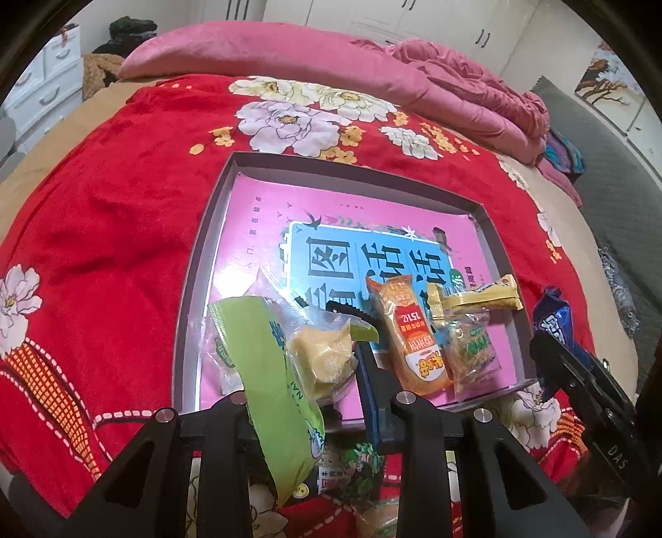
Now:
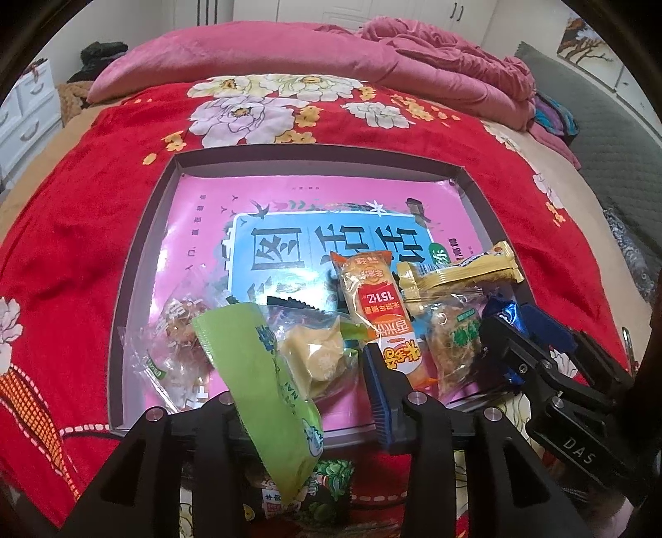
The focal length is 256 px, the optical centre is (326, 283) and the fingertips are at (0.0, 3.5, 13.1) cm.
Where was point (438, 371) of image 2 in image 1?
[454, 374]
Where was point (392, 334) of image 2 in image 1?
[422, 347]
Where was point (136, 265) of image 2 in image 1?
[199, 255]
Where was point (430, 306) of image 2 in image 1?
[450, 323]
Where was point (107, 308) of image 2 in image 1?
[157, 293]
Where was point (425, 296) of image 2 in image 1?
[448, 313]
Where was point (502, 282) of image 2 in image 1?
[506, 308]
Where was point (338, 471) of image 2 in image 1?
[375, 452]
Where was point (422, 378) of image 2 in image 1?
[445, 380]
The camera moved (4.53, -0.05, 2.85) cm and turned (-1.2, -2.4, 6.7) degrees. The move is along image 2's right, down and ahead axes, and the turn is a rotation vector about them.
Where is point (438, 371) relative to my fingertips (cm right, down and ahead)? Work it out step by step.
Same point in image 1: (454, 374)
Lens distortion: too large to triangulate
Estimated depth ≈ 13.9 cm
Right of the camera ≈ 6.9 cm
Down from the camera ≈ 5.3 cm
From the fingertips = (right, down, depth) - fingertips = (6.9, 5.3, 13.9) - (0.0, 3.5, 13.1) = (6.9, 1.8, 0.8) cm
Would closing now pinch that exact spot? no
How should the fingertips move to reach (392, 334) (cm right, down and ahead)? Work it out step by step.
Same point in image 1: (422, 347)
Lens distortion: too large to triangulate
Estimated depth ≈ 13.7 cm
Right of the camera ≈ 3.7 cm
Down from the camera ≈ 2.8 cm
From the fingertips = (right, down, depth) - fingertips = (3.7, 2.8, 13.7) - (0.0, 3.5, 13.1) = (3.7, -0.7, 0.6) cm
Would closing now pinch that exact spot? maybe
